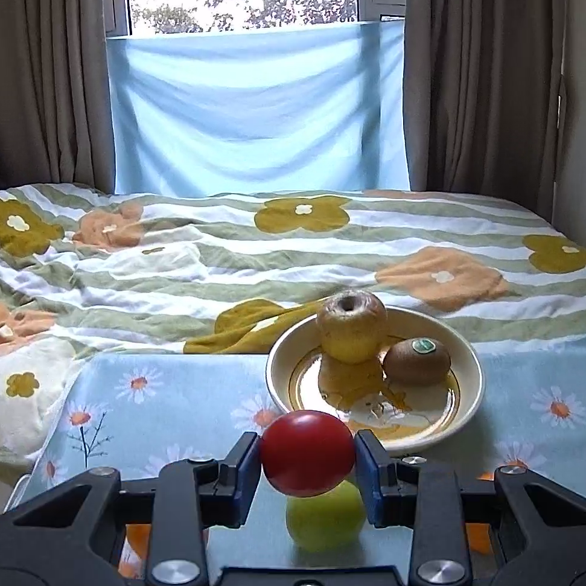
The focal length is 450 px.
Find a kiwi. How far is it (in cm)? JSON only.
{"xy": [414, 361], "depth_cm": 40.2}
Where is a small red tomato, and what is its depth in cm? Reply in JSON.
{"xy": [307, 451], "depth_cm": 13.7}
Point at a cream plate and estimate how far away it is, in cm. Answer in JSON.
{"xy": [407, 419], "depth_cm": 38.7}
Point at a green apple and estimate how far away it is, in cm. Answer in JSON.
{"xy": [320, 522], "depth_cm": 27.4}
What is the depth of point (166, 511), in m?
0.080
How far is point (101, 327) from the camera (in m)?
0.867
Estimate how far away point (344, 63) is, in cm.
138.1
